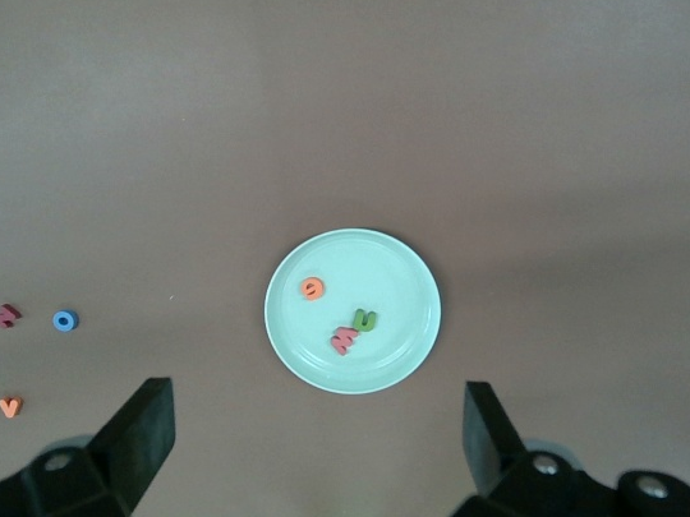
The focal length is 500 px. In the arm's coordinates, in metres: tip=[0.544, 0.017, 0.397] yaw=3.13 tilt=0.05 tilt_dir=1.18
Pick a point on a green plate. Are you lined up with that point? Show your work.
Green plate: at (390, 275)
Where the gripper would land: (349, 208)
Error right in the image ≈ 0.046 m
Error up in the image ≈ -0.076 m
Image right, in the arm's axes = (cos(yaw), sin(yaw)) = (cos(3.13), sin(3.13)) = (-1.000, 0.012)
Image up, in the arm's axes = (-sin(yaw), cos(yaw)) = (-0.012, -1.000)
Move = error right * image right + error up * image up = 0.046 * (-1.000, 0.012) + (-0.076) * (-0.012, -1.000) = (-0.045, 0.077) m
Target = tip + move = (0.544, 0.017) + (-0.045, 0.077) = (0.499, 0.094) m
Distance to move = sqrt((-0.045)^2 + 0.077^2) = 0.089 m
Lined up (within 0.02 m)? 0.089 >= 0.02, so no
